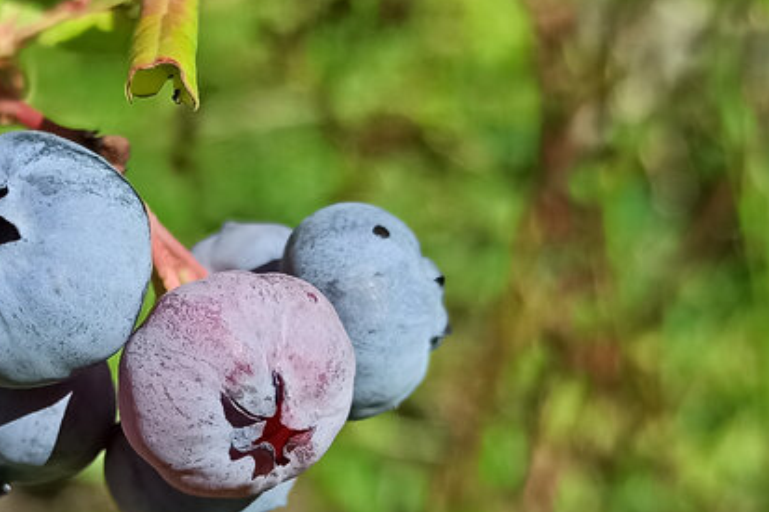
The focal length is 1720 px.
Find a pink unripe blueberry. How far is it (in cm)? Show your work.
Pixel: (237, 382)
Endpoints: (133, 447), (339, 317)
Size in pixels = √((339 - 133)² + (447 - 317)²) = 244 px
Physical size ≈ 1.6 cm
Distance = focal length · physical size / size in pixels = 1720 · 1.6 / 244 = 11.3 cm
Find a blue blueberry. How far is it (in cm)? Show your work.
Pixel: (30, 259)
Endpoints: (26, 384), (36, 131)
Size in pixels = √((36 - 26)² + (384 - 131)²) = 253 px
Physical size ≈ 1.6 cm
Distance = focal length · physical size / size in pixels = 1720 · 1.6 / 253 = 10.9 cm
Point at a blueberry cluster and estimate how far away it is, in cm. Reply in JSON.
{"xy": [181, 369], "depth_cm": 11.0}
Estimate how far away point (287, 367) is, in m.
0.111
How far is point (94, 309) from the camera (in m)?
0.111
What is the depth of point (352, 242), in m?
0.126
